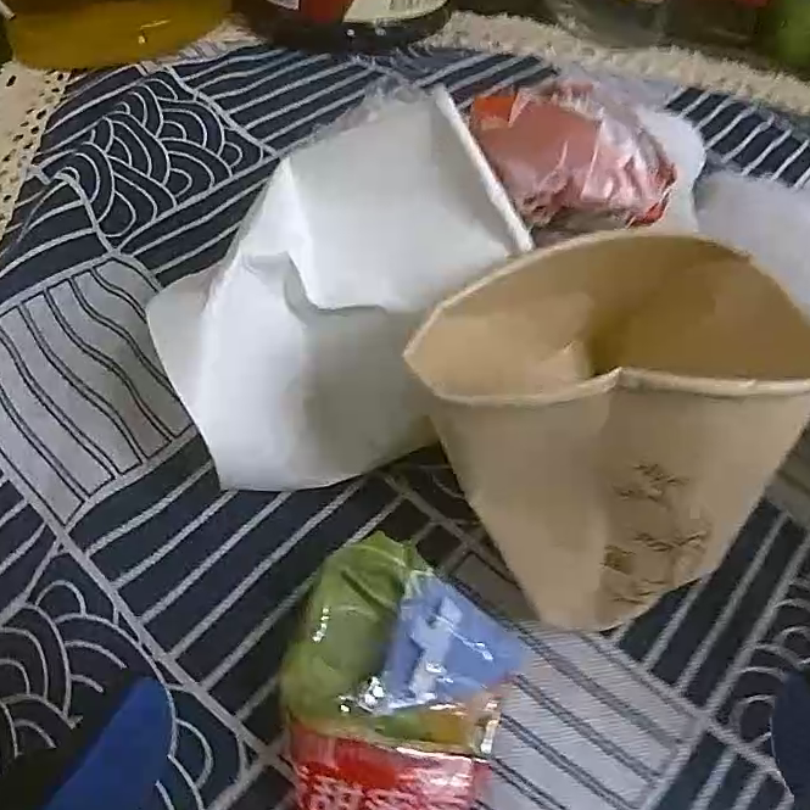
Prompt: Pulling the brown paper cup toward the side edge of the photo it's farthest from: right or left?
Response: Left.

Prompt: Does the brown paper cup fall inside the left half of the frame?
Response: No.

